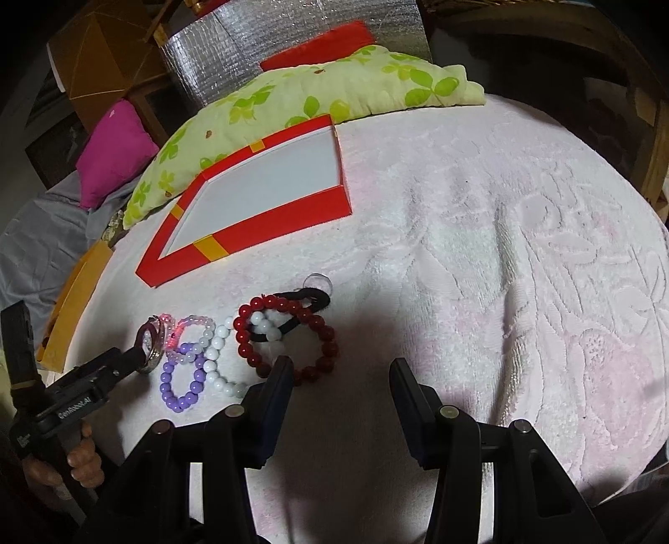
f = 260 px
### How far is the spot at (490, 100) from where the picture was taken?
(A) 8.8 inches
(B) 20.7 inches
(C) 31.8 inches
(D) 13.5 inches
D

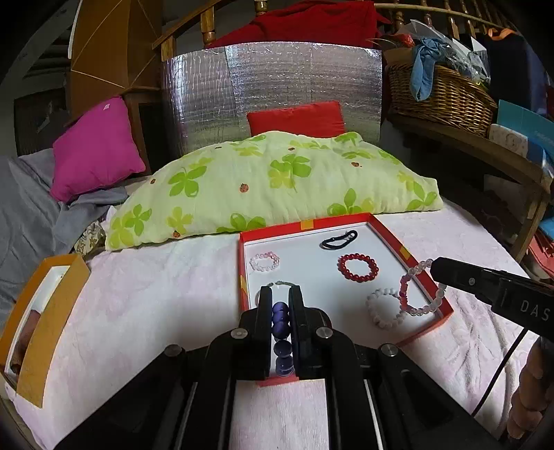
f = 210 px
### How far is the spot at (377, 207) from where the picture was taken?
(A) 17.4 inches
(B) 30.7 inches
A

